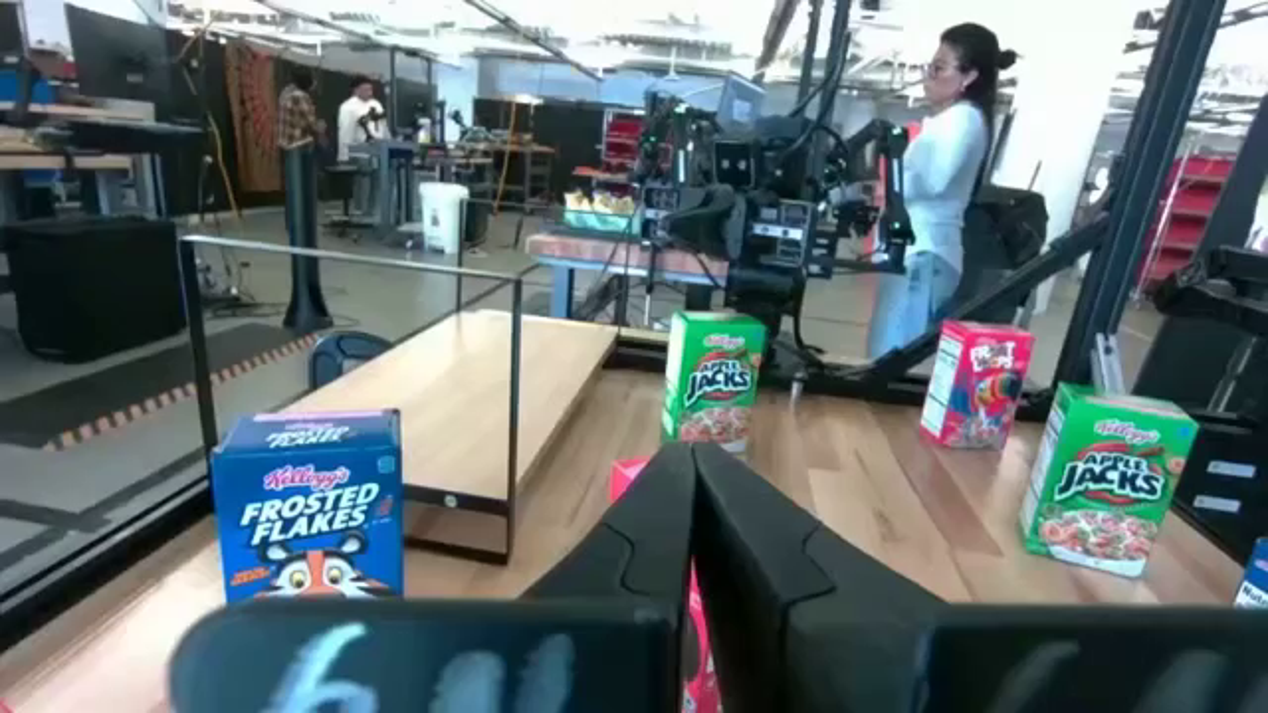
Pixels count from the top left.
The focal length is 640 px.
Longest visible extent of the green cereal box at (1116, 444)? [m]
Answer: 0.123m
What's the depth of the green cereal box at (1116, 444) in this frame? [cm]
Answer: 42.7cm
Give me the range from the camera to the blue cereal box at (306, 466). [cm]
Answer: 26.6cm
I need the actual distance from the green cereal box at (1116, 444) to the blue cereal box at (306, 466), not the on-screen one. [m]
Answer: 0.487m
